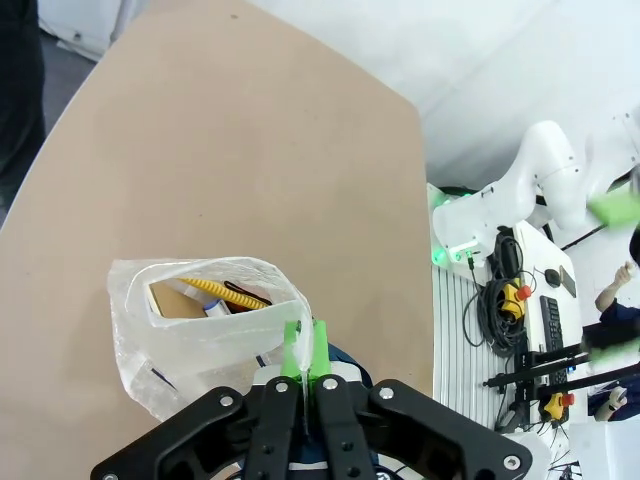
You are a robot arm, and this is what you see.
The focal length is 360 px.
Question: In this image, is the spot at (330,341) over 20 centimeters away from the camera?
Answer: yep

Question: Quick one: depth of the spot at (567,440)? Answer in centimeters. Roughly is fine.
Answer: 88 centimeters

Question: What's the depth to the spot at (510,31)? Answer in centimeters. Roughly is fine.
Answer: 103 centimeters

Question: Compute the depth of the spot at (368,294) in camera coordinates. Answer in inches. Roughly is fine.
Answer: 20 inches

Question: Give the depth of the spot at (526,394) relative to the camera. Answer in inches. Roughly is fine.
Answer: 35 inches

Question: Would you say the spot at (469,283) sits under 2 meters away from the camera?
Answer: yep

